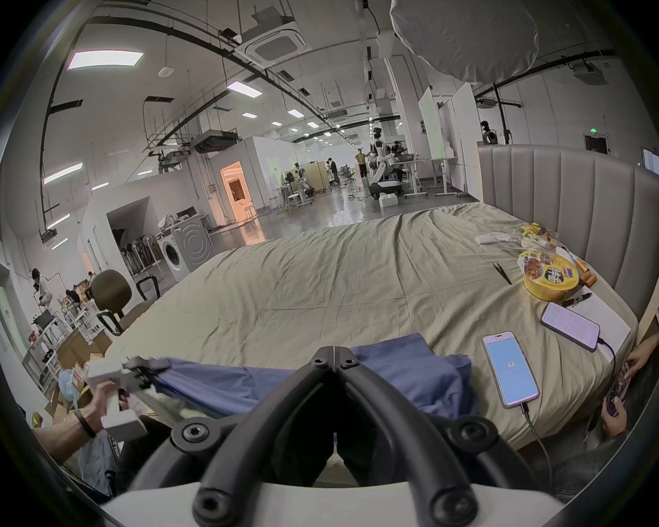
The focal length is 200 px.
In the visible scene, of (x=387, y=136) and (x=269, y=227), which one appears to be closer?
(x=269, y=227)

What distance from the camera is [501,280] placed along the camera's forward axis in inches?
16.04

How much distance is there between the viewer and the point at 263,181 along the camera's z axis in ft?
21.554

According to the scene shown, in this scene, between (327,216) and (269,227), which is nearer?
(327,216)

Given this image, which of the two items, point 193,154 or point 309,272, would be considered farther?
point 193,154

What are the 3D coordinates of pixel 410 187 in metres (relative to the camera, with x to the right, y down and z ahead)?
(1.878, -1.759, 4.229)

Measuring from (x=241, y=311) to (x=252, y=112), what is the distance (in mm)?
8167

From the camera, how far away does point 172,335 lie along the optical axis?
56.3 cm

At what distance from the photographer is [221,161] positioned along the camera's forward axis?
6.424 m

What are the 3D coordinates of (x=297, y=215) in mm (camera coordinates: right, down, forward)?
(-806, -1189, 4913)

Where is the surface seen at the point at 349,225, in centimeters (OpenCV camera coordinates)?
(11.8, -21.8, 114.7)

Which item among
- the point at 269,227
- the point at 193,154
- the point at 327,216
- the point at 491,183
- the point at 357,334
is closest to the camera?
the point at 357,334

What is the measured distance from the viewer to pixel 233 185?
22.556ft

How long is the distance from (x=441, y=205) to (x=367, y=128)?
515.8 cm

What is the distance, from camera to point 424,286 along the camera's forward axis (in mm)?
495

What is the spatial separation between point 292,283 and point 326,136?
7.457 m

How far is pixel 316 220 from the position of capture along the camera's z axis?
3.957 meters

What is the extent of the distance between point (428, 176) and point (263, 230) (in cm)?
459.5

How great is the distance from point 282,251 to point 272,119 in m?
7.718

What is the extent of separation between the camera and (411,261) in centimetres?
62.8

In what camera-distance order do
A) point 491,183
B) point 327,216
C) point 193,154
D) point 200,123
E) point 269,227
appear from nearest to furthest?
point 491,183 < point 327,216 < point 269,227 < point 200,123 < point 193,154

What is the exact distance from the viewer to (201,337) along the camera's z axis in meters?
0.519

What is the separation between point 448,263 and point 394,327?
30.2 cm
